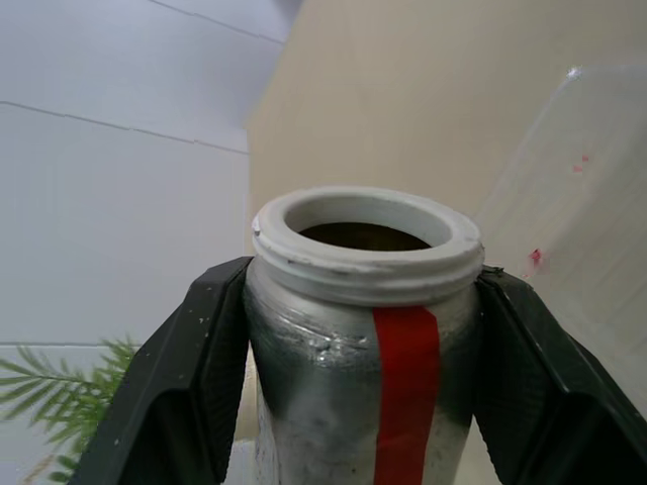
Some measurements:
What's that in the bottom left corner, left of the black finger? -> It's a green, feathery leaf that looks like a fern or palm frond.
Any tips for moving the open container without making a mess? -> Keep it upright, move slowly
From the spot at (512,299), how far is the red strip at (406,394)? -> About 2.7 cm, straight-line.
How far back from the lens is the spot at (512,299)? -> Close to 7.3 cm.
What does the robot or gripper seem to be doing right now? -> Gripping an open-topped container
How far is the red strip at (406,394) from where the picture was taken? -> The depth is 6.6 cm.
